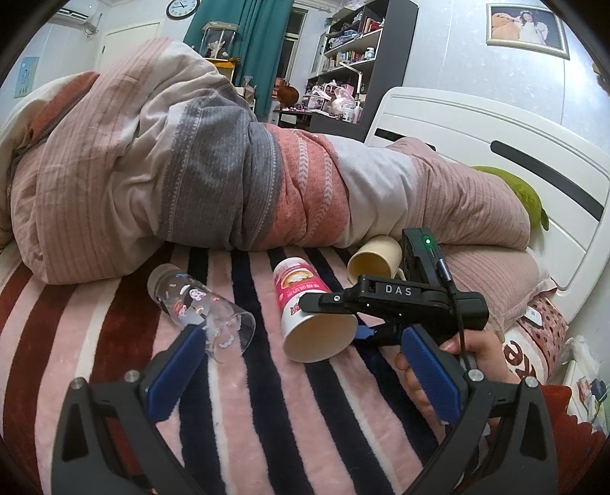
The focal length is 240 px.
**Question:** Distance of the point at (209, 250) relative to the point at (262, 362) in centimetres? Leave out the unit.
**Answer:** 23.3

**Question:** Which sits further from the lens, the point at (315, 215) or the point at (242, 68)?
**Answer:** point at (242, 68)

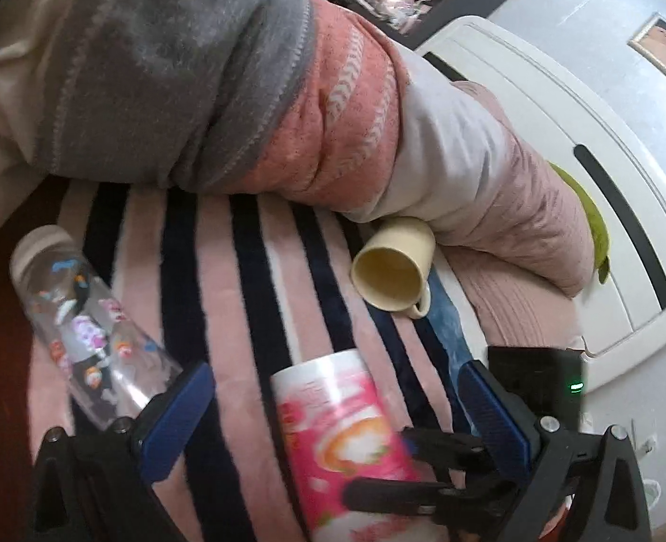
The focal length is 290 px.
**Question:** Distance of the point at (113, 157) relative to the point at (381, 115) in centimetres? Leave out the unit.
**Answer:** 20.3

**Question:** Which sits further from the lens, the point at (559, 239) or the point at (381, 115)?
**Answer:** point at (559, 239)

